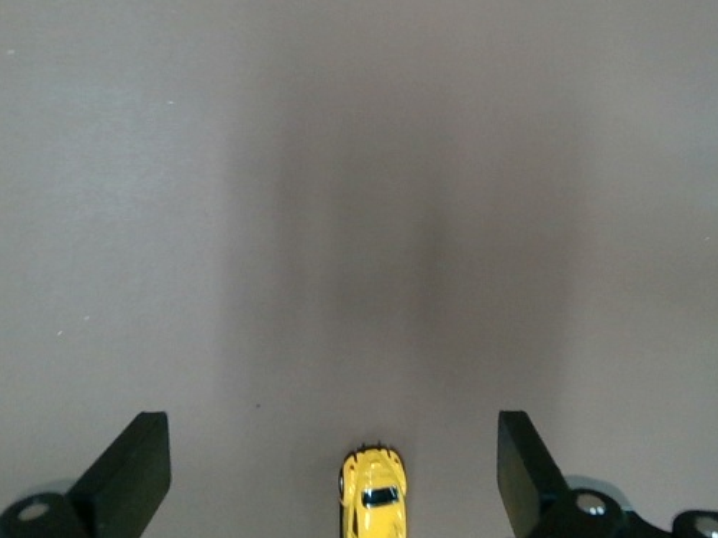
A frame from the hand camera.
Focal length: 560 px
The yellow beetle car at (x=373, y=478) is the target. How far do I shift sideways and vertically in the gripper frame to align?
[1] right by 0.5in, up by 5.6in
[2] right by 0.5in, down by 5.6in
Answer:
[2]
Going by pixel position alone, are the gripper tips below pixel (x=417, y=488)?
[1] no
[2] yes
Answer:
[1]
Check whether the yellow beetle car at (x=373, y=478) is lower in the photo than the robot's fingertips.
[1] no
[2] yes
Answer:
[2]
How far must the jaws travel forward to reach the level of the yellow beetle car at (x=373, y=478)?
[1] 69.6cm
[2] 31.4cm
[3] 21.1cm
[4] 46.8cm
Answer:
[3]
